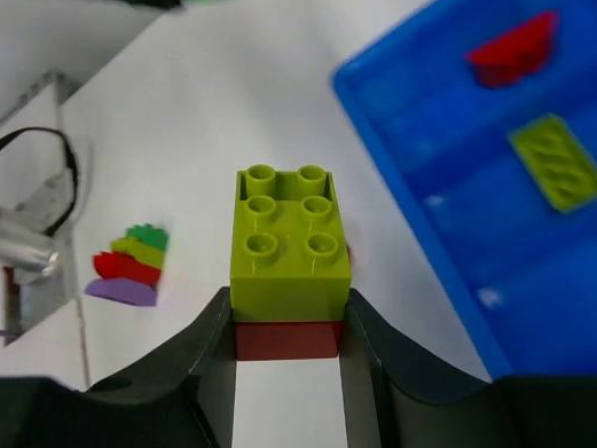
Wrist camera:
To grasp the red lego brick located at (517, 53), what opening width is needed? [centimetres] 3.5 centimetres
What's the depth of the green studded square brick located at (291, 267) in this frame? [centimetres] 11.9 centimetres
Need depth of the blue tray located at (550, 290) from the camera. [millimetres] 287 millimetres
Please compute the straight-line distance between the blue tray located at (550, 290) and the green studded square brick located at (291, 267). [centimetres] 23.6 centimetres
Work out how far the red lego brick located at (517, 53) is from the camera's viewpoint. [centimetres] 31.9 centimetres
